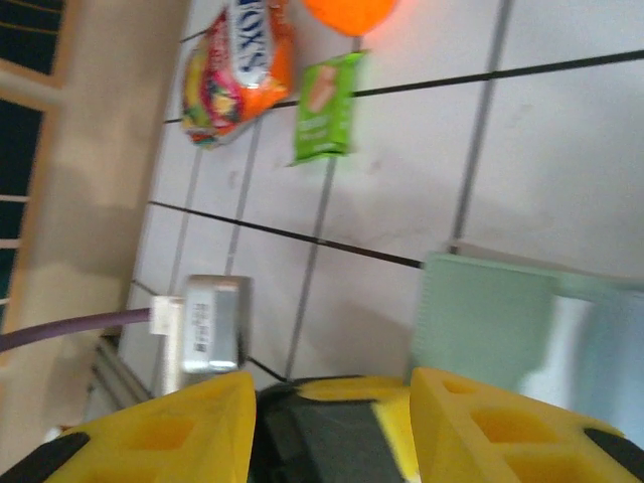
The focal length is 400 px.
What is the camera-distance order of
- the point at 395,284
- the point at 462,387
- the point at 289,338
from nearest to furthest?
the point at 462,387
the point at 395,284
the point at 289,338

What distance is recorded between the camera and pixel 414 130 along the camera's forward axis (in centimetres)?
22.5

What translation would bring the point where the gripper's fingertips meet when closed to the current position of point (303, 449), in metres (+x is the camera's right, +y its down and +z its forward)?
(-0.010, 0.050, 0.071)

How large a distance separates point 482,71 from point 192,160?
310mm

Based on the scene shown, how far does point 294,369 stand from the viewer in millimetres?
270

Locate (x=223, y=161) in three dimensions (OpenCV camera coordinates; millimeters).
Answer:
(-92, -79, 373)

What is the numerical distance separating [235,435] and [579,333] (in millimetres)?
143

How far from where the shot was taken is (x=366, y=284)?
0.772ft

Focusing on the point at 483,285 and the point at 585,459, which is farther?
the point at 483,285

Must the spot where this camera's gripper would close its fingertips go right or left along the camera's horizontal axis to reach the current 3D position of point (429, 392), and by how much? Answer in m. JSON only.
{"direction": "right", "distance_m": 0.019}

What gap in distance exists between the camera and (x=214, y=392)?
7.9 centimetres

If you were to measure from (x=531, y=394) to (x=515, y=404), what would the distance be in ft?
0.376

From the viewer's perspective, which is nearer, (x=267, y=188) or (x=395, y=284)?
(x=395, y=284)

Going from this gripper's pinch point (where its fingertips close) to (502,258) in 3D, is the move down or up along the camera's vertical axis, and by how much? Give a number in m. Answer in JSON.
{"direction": "up", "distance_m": 0.029}

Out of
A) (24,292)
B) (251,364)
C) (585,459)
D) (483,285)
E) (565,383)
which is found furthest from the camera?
(24,292)

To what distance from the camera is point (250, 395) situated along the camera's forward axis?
9.0 centimetres

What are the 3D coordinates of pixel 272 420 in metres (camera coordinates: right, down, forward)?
(-0.021, 0.074, 0.168)

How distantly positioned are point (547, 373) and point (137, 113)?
56.3 cm

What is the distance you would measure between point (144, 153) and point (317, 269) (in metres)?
0.406

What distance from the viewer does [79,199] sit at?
51.6 cm

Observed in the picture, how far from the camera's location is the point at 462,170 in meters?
0.201

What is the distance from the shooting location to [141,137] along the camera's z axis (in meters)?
0.548

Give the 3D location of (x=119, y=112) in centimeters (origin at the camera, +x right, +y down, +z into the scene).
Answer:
(-27.0, -17.8, 52.6)

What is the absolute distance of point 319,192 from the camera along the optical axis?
0.899 feet

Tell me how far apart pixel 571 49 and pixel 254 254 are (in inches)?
9.41

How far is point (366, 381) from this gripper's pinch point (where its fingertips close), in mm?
114

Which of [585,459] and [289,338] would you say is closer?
[585,459]
